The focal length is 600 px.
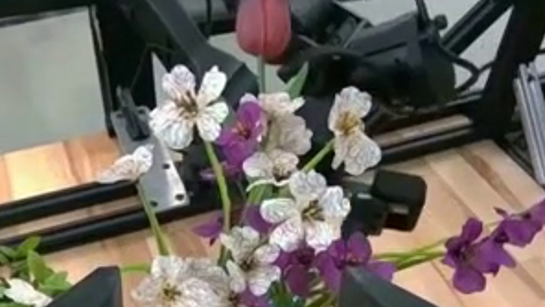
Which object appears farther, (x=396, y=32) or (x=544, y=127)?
(x=544, y=127)

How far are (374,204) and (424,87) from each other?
98mm

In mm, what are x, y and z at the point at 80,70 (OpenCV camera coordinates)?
(-807, -349, 2431)

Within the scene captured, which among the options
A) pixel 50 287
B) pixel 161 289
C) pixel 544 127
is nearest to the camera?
pixel 161 289

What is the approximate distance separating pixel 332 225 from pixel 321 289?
0.040 metres

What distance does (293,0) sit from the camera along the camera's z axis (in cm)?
49.9

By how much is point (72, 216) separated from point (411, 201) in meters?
0.372

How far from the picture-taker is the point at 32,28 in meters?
2.677

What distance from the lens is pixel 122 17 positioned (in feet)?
2.892

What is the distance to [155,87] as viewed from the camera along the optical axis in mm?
888

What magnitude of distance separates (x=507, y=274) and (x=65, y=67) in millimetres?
2182

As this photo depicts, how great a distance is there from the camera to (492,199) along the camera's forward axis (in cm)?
71.8

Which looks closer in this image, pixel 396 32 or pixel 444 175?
pixel 396 32

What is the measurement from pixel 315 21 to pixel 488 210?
1.096 feet

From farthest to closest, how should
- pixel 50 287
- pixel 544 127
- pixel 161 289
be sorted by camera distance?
pixel 544 127
pixel 50 287
pixel 161 289

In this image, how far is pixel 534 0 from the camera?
2.231 ft

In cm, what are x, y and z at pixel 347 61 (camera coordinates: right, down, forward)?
(5.6, -7.2, 49.2)

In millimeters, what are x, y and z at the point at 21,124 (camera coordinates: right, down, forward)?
(-948, -114, 2147)

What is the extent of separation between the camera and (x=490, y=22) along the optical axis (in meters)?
0.674

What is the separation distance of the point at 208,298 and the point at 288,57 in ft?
0.921

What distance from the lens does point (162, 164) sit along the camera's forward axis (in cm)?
69.2

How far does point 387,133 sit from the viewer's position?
775 mm

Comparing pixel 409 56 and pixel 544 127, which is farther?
pixel 544 127
